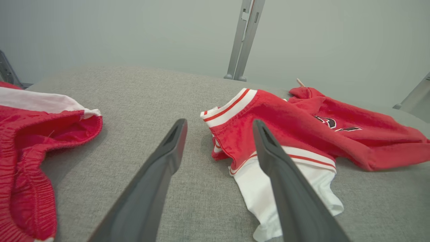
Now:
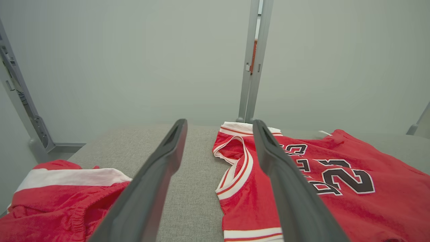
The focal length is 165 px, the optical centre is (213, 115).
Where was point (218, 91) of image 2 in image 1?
[207, 40]
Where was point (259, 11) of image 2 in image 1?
out of view
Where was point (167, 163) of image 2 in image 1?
on the gripper
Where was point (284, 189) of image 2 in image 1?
on the gripper
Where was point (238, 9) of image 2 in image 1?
out of view
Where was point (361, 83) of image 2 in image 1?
[360, 52]
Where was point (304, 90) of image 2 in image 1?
[300, 52]
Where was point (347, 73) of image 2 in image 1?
[349, 39]
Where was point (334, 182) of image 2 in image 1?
hidden
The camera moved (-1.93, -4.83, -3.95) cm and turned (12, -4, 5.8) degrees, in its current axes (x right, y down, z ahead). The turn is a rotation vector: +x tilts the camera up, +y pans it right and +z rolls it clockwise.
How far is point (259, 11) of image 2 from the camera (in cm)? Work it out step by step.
Same point in image 1: out of view, so can't triangulate
Depth by eye ≈ 61.2 cm
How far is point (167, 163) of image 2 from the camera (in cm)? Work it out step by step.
Same point in image 1: it moves with the camera, so can't triangulate
Depth by eye ≈ 7.5 cm
